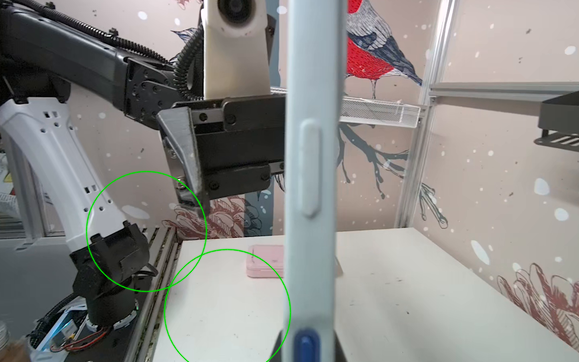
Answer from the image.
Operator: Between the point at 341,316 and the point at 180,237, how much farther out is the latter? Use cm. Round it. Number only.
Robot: 29
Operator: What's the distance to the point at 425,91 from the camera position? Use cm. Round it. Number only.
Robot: 80
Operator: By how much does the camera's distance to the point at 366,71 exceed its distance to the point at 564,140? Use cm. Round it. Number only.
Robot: 37
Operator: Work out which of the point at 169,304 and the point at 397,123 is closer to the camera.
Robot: point at 169,304
